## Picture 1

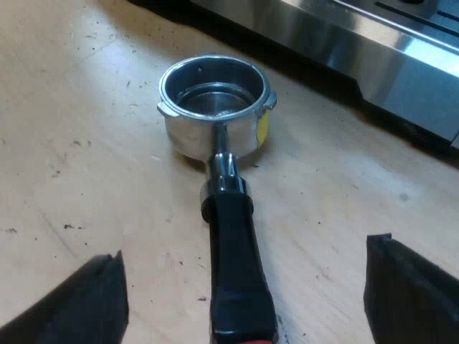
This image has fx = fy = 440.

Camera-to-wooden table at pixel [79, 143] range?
25.8 cm or so.
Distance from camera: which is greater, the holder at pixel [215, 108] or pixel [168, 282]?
The holder at pixel [215, 108], it's more distant.
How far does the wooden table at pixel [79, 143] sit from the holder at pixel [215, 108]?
Estimated: 8.2 cm.
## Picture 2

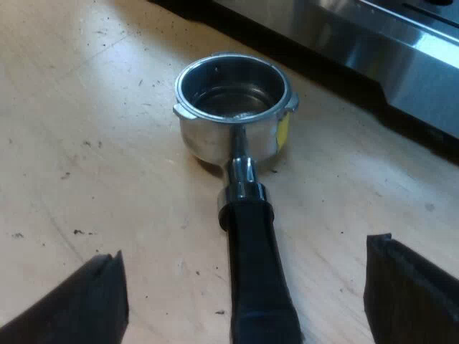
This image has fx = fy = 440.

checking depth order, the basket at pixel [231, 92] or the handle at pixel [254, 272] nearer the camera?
The nearer one is the handle.
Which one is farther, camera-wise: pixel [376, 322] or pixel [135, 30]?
Looks like pixel [135, 30].
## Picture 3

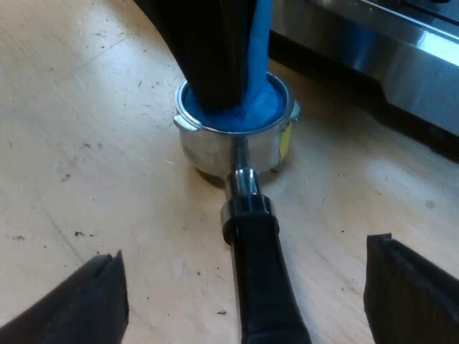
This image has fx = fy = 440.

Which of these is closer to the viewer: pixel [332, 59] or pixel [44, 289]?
Pixel [44, 289] is closer to the camera.
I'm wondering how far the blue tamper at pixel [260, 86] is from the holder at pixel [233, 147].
Somewhere around 3.3 cm.
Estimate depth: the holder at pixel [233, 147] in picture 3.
It's roughly 20.9 cm from the lens.
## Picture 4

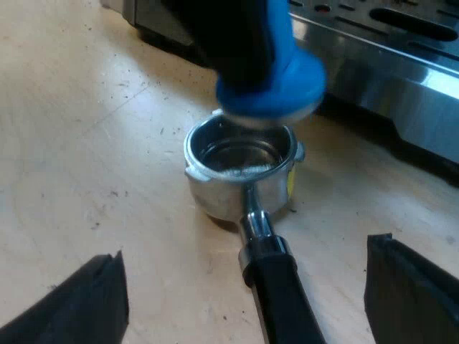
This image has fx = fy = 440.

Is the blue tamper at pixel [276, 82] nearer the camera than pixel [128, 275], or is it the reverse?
The blue tamper at pixel [276, 82] is closest.
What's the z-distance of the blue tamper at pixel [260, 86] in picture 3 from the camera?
21.3 cm from the camera.
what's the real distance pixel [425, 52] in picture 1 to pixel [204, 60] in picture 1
Estimated: 12.0 cm.
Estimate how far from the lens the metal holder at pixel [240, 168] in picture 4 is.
I'd estimate 25.8 cm.
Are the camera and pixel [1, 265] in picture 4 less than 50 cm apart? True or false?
True.
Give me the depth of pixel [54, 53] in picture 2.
29.3 cm from the camera.
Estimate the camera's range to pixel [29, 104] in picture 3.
The camera is 26.4 cm from pixel [29, 104] in picture 3.
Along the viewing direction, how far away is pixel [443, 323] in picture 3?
It's roughly 7.8 cm from the lens.
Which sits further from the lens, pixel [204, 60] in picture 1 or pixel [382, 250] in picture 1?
I think pixel [204, 60] in picture 1.
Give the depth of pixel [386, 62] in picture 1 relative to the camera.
24.7 cm from the camera.
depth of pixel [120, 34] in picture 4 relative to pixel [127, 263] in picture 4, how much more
That's about 14.8 cm.
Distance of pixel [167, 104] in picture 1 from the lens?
I'd estimate 22.3 cm.
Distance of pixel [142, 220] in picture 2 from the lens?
Depth: 21.7 cm.
